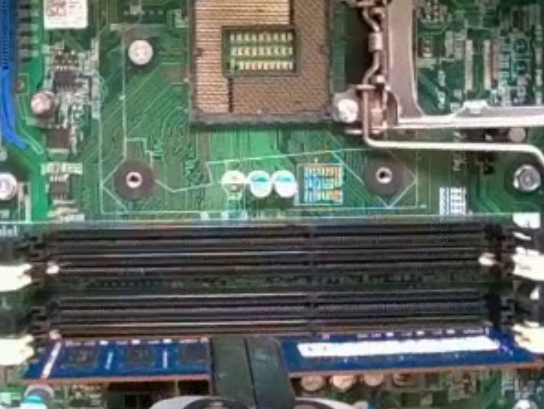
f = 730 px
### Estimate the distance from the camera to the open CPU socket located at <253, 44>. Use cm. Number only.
21.3

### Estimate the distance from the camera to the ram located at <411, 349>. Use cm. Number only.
20.3

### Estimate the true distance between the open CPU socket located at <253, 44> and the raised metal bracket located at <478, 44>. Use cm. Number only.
6.8

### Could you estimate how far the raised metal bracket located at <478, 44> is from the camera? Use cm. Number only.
22.2

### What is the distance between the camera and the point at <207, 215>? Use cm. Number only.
21.9

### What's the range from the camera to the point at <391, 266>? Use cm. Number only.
22.2

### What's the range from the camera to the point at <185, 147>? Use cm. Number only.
21.6

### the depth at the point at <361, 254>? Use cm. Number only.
22.1

